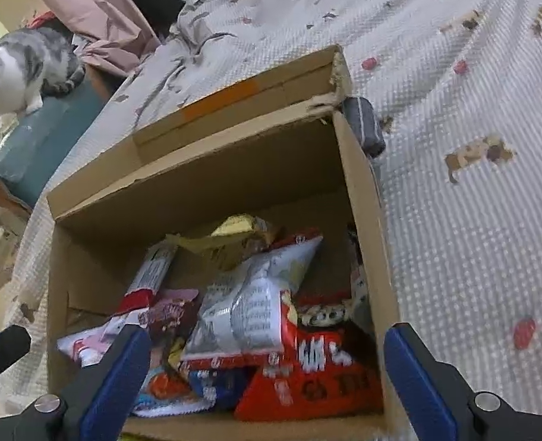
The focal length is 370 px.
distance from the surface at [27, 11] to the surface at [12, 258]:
162 cm
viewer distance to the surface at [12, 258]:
201 cm
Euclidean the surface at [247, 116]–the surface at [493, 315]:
32 cm
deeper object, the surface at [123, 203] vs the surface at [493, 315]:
the surface at [123, 203]
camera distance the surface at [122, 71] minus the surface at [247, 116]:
48 cm
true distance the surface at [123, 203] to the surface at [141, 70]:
76 cm
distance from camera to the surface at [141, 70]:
90 cm
